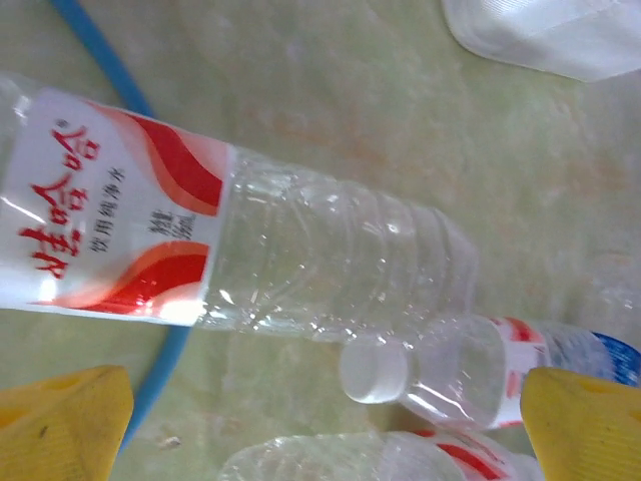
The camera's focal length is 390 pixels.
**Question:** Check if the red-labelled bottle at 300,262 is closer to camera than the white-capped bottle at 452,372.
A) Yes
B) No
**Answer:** A

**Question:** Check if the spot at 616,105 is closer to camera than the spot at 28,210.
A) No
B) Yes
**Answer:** A

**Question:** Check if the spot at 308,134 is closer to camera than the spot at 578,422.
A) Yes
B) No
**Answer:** B

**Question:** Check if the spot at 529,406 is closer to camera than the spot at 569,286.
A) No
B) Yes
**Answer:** B

